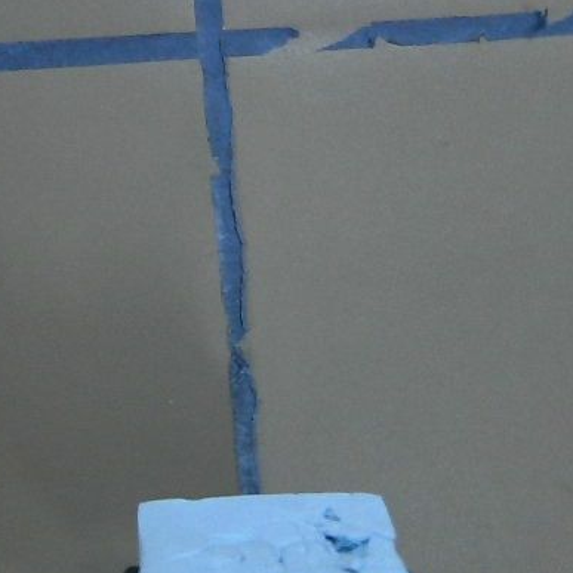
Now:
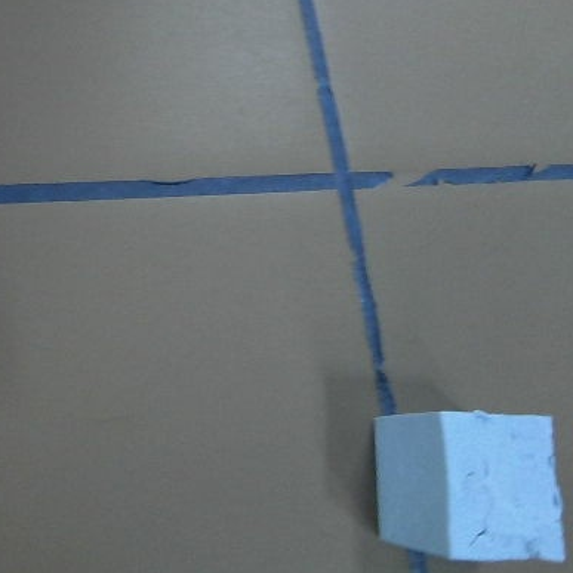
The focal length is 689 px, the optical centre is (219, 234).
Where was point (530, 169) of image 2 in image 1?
[542, 19]
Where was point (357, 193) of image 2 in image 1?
[233, 63]
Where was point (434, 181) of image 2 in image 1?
[369, 41]
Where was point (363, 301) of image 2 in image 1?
[225, 237]
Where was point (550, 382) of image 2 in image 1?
[536, 368]
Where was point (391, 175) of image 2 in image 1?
[295, 33]
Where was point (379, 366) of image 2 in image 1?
[239, 341]
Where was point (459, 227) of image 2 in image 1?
[404, 117]
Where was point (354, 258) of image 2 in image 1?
[217, 169]
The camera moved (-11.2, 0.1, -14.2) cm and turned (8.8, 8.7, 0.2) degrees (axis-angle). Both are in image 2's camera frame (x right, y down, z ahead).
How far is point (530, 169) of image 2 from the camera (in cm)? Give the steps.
Same point in image 1: (542, 19)
Lens distortion: small
Without the rotation = (542, 19) rotated by (-8.8, -8.7, -0.2) degrees = (413, 138)
Parallax in x = 413 - 530 = -117 px
Pixels from centre = 413 - 219 = 194 px
Depth = (focal length · move right - pixels from centre · move ahead) / parallax = (689 · (-11.2) - 194 · (-14.2)) / (-117) = (-7716.8 - (-2754.8)) / (-117) = -4962 / (-117) = 42.4 cm
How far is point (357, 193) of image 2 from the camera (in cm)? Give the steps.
Same point in image 1: (233, 63)
Lens distortion: small
Without the rotation = (233, 63) rotated by (-8.8, -8.7, -0.2) degrees = (128, 171)
Parallax in x = 128 - 357 = -229 px
Pixels from centre = 128 - 219 = -91 px
Depth = (focal length · move right - pixels from centre · move ahead) / parallax = (689 · (-11.2) - (-91) · (-14.2)) / (-229) = (-7716.8 - 1292.2) / (-229) = -9009 / (-229) = 39.3 cm
